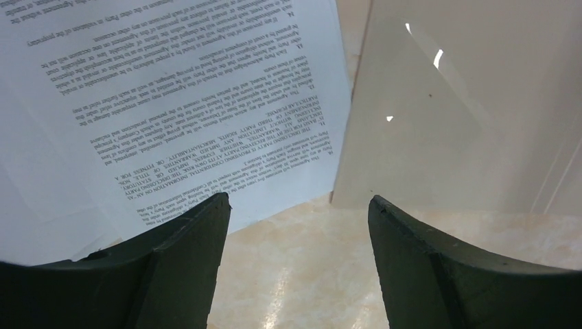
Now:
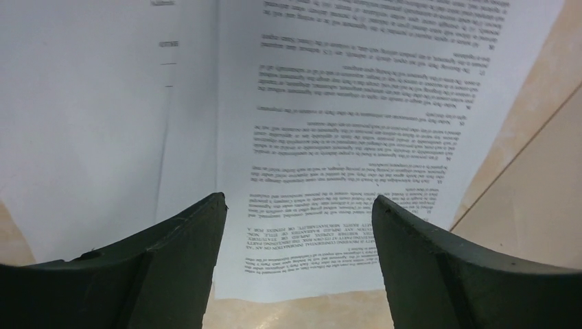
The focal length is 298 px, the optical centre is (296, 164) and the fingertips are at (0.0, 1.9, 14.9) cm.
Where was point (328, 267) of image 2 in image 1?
[235, 191]
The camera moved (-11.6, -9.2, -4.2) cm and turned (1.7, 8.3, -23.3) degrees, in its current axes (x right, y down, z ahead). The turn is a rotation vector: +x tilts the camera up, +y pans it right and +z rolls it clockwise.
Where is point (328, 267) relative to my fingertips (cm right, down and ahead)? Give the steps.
In image 1: (235, 191)
Lens distortion: small
Corrected for the turn = (235, 191) rotated by (-1.7, -8.3, 23.3) degrees = (181, 165)
Disparity in x = 181 - 328 = -147 px
Pixels from centre = 181 - 296 = -115 px
Depth = (focal length · move right - pixels from centre · move ahead) / disparity = (298 · (-11.6) - (-115) · (-4.2)) / (-147) = (-3456.8 - 483) / (-147) = -3939.8 / (-147) = 26.8 cm
Right of the camera = (x - centre x) · depth / focal length = (328 - 296) · 26.8 / 298 = 2.9 cm
Down from the camera = (y - centre y) · depth / focal length = (267 - 164) · 26.8 / 298 = 9.3 cm
Offset = (right, down, depth) - fingertips = (2.9, 9.3, 26.8) - (0.0, 1.9, 14.9) = (2.9, 7.4, 11.9) cm
Between the fingers? no
